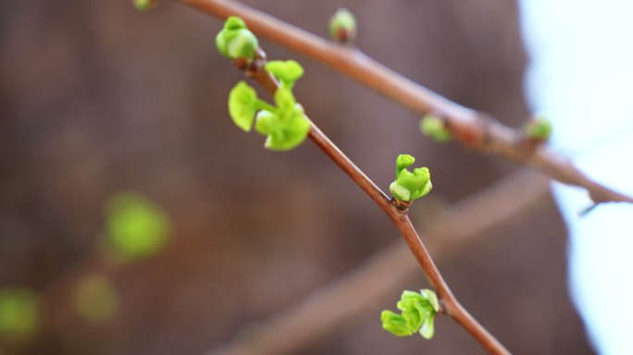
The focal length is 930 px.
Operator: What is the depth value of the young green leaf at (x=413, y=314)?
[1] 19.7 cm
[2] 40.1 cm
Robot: [1]
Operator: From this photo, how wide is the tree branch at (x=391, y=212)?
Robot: 0.3 cm.
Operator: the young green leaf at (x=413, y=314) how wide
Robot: 1.1 cm.
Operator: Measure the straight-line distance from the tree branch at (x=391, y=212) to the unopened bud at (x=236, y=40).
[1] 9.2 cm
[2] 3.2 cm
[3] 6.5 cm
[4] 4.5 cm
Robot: [4]
